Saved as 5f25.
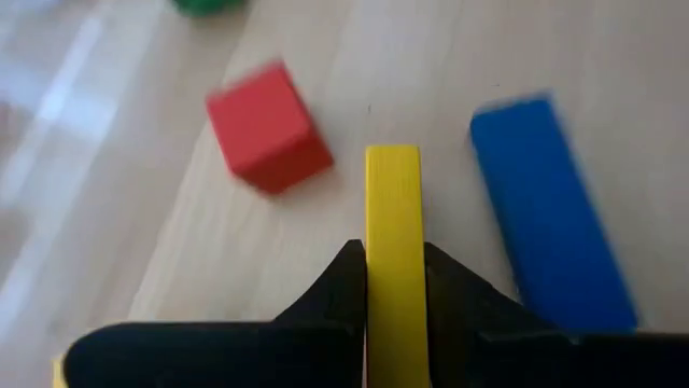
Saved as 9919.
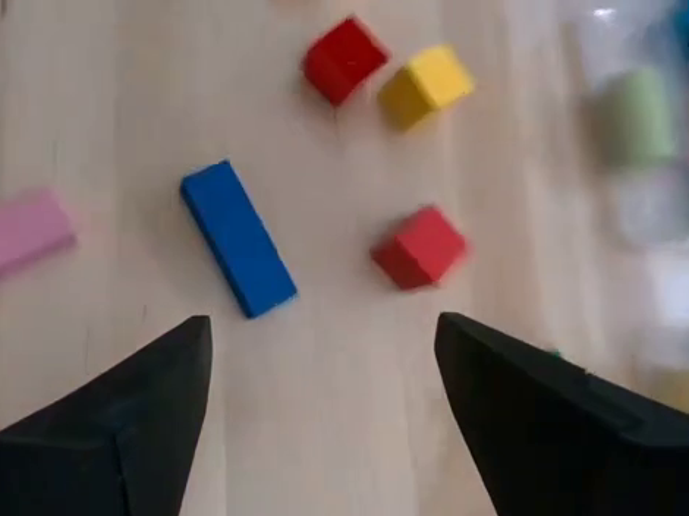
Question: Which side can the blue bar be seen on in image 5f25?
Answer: right

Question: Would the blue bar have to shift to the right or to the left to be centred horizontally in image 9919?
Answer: right

